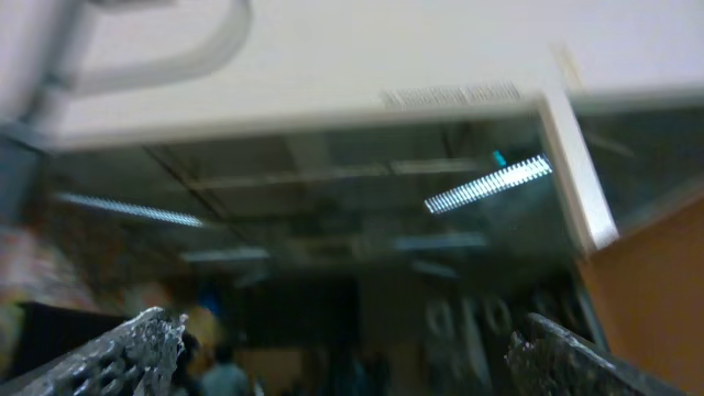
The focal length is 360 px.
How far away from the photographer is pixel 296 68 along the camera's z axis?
125.4 centimetres

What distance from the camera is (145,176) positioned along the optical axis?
2.690 metres

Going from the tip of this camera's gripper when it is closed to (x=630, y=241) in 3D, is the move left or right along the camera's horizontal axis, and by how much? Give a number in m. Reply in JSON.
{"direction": "right", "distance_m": 0.598}

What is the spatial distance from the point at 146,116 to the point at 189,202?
1.956m

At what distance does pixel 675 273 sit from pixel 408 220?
2310mm

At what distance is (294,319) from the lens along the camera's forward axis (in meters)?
3.449

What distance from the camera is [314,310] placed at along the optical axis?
11.342 ft

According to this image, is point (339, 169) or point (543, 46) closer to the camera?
point (543, 46)

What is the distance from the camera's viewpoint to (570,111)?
3.630 ft

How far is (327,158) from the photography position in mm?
2364

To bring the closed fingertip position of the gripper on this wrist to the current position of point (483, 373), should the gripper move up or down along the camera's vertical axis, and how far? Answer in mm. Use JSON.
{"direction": "down", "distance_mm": 402}

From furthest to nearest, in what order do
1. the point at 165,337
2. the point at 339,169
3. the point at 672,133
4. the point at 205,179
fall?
the point at 205,179
the point at 339,169
the point at 672,133
the point at 165,337

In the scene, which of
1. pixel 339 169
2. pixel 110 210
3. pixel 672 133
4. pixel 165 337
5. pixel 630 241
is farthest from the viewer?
pixel 110 210

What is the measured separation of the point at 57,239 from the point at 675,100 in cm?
392.3

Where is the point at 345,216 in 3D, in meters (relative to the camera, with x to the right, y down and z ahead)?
(-0.024, 0.162, 3.031)

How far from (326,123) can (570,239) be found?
2.704ft

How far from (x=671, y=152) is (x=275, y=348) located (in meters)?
3.216

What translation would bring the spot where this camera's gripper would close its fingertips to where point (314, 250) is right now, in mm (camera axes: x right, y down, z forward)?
(-347, 498, 3482)

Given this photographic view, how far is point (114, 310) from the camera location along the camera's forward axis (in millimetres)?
3312

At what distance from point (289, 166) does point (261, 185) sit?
0.371 m

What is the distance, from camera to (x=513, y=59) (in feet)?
3.963

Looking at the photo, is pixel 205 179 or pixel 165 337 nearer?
pixel 165 337

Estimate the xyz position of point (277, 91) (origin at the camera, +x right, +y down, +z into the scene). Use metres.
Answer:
(-0.244, -0.361, 1.223)

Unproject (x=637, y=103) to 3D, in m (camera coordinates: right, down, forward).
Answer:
(0.961, -0.310, 1.177)

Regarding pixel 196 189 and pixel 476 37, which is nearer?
pixel 476 37

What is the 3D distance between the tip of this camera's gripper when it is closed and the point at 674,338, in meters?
0.855

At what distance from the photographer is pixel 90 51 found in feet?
4.514
